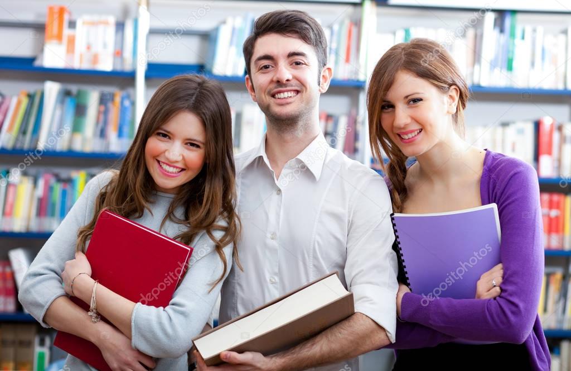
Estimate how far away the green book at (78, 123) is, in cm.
329.9
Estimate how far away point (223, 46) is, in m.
3.36
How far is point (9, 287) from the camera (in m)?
3.29
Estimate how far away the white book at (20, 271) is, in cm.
328.9
